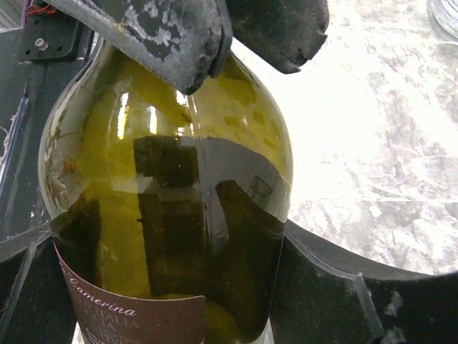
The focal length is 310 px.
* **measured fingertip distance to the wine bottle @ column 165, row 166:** 0.086 metres
